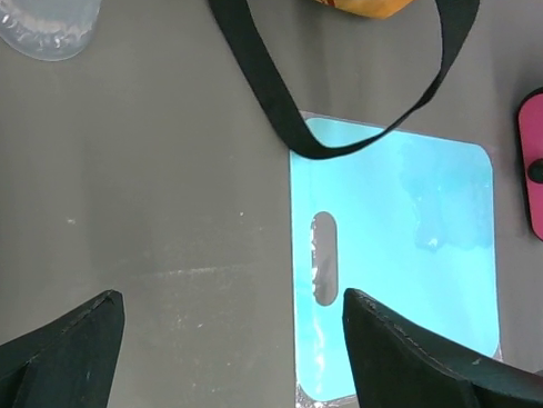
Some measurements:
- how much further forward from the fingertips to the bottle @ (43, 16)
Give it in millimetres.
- 157 mm forward.
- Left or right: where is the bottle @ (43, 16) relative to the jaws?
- The bottle @ (43, 16)? left.
